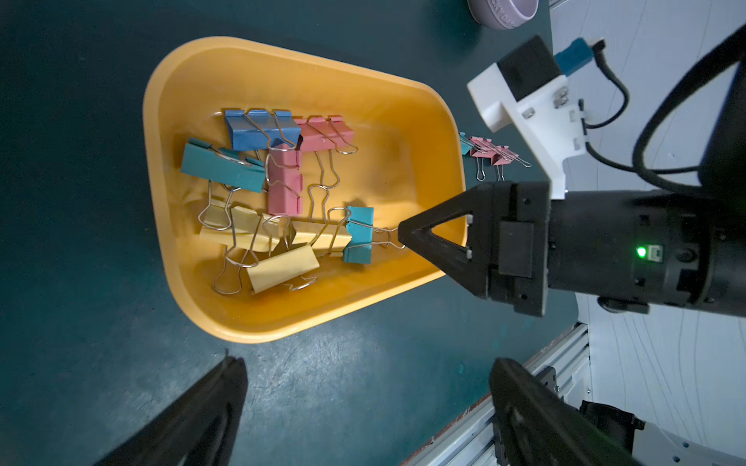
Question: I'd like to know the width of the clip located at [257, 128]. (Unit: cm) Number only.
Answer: 3.1

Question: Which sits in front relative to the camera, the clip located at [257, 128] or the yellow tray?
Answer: clip

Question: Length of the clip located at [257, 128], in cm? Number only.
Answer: 5.0

